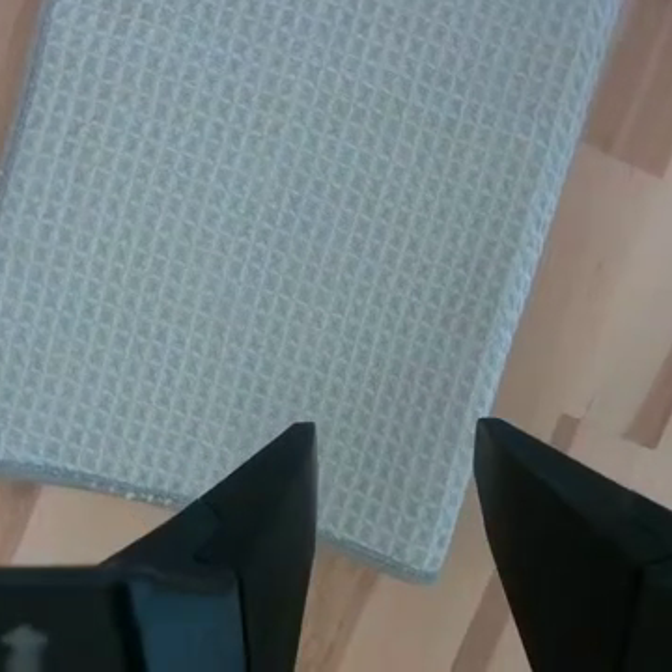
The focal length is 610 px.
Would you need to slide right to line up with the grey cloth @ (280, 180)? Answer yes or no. no
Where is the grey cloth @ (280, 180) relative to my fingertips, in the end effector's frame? 32 millimetres to the left, 35 millimetres up, 134 millimetres forward
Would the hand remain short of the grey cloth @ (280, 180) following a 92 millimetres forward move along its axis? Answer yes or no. yes
